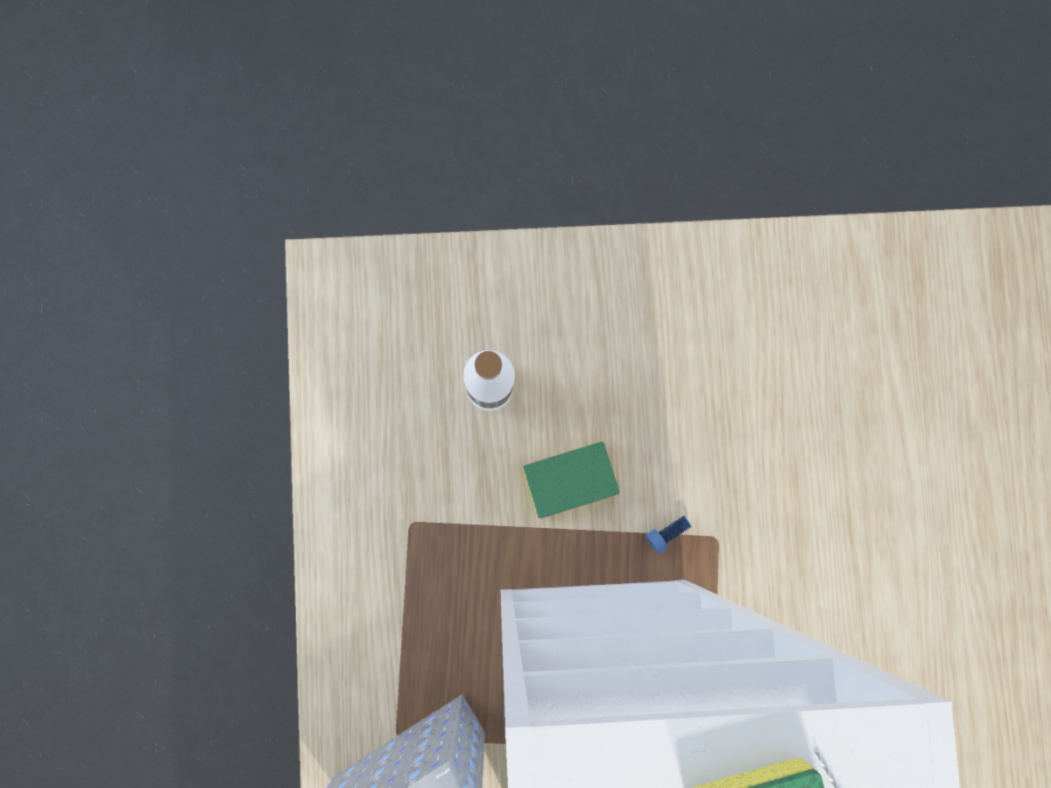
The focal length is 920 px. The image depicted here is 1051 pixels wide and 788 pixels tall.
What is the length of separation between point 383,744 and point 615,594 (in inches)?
13.79

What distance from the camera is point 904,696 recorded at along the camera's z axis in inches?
20.72

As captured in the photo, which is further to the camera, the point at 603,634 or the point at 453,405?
the point at 453,405

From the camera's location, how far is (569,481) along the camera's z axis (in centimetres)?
119.0

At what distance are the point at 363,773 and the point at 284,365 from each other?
126.0 cm

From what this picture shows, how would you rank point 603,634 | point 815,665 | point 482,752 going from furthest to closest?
point 482,752 > point 603,634 > point 815,665

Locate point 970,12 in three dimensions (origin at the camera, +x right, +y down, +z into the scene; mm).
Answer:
(1113, -953, 2309)

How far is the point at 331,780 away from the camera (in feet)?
3.764

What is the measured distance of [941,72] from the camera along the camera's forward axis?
2.290 metres

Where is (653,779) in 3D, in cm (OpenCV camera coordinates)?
(6.8, 20.5, 49.1)

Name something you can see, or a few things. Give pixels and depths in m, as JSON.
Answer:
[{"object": "bolt", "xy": [667, 534], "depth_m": 1.191}, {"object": "sponge", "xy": [570, 480], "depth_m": 1.190}]

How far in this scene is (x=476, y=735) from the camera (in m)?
1.100

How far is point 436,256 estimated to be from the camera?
124.4 cm

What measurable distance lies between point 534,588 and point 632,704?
570 millimetres

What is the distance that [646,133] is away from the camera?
2.250 metres

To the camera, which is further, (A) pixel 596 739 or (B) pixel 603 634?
(B) pixel 603 634

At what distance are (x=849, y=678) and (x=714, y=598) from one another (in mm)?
392

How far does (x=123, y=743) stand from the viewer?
2060 mm
